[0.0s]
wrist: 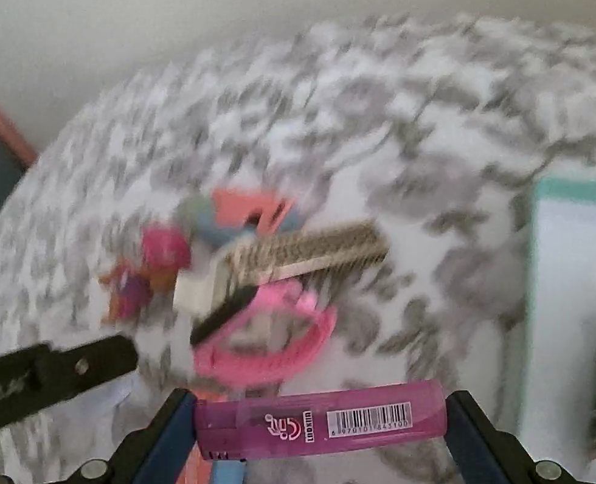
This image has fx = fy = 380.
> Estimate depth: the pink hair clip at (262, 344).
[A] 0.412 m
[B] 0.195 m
[B] 0.195 m
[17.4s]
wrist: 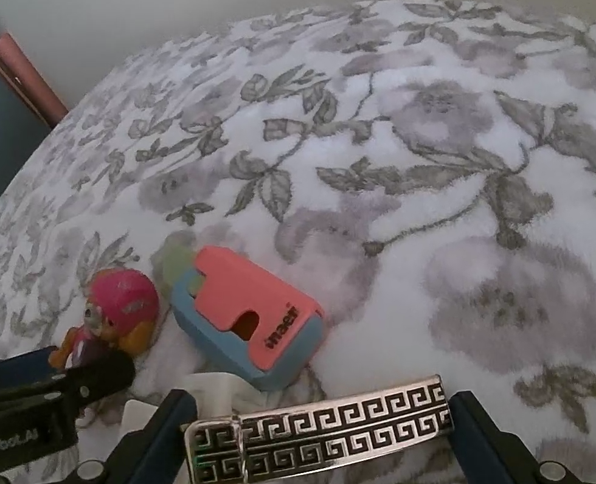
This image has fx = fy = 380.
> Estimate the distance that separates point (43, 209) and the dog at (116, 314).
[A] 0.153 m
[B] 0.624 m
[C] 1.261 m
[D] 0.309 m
[D] 0.309 m
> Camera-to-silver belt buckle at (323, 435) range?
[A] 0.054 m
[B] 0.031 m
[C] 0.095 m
[C] 0.095 m
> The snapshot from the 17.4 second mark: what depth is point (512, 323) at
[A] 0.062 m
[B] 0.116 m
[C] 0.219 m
[B] 0.116 m
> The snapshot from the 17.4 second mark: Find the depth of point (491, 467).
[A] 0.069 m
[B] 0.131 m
[A] 0.069 m
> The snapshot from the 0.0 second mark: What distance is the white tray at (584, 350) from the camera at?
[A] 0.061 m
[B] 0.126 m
[B] 0.126 m
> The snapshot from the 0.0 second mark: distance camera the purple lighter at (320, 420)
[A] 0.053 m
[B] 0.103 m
[B] 0.103 m
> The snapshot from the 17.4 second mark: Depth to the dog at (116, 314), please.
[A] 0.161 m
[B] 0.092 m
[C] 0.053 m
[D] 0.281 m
[A] 0.161 m
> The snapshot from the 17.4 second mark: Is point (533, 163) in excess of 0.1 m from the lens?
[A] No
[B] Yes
[B] Yes
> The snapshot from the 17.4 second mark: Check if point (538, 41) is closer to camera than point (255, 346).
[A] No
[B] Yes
[A] No
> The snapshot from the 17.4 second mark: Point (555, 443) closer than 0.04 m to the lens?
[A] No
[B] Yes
[A] No
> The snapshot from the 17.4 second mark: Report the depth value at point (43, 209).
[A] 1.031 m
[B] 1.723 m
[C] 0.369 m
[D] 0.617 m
[C] 0.369 m
